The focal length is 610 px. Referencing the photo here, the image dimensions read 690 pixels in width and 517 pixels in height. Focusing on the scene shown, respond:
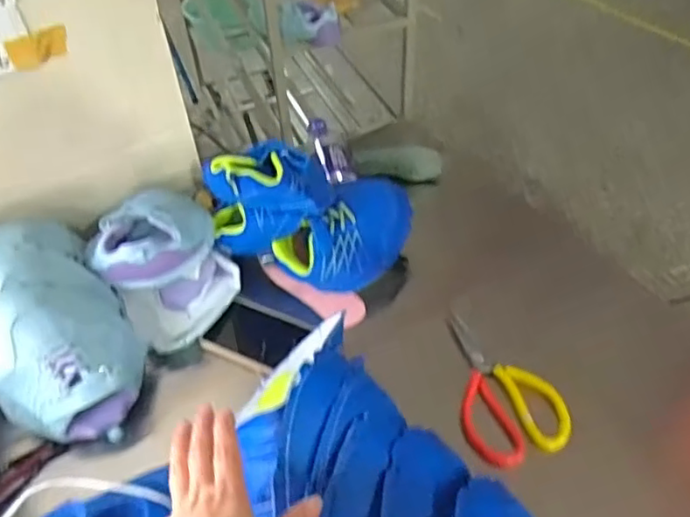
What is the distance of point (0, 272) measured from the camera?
0.65 meters

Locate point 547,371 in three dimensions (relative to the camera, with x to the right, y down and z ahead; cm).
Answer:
(26.2, 14.7, 79.1)

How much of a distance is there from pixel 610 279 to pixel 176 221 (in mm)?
549

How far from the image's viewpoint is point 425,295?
2.923 feet

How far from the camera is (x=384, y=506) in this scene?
461mm

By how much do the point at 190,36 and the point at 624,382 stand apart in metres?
2.06

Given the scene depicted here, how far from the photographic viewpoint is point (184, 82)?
244.8cm

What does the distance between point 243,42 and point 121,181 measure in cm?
105.6

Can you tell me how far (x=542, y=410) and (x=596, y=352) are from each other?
0.15 m

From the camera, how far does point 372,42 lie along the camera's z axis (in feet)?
5.06

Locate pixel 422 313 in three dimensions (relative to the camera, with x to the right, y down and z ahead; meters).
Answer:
(0.114, 0.081, 0.892)

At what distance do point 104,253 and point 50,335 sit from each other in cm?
10.9

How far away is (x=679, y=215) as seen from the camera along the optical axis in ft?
6.54

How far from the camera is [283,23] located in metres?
1.12

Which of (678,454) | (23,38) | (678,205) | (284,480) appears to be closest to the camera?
(284,480)

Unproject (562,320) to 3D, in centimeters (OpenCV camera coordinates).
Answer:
(28.4, 8.2, 79.6)

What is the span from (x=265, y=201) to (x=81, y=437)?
330 mm

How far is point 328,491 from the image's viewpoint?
1.527 feet

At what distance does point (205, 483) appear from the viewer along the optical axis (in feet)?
1.33

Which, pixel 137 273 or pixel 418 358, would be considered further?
pixel 418 358

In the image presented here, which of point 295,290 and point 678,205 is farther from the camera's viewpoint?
point 678,205

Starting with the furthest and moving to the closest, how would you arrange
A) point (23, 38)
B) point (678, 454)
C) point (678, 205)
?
point (678, 205) > point (678, 454) > point (23, 38)

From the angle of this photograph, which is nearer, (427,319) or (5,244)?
(5,244)
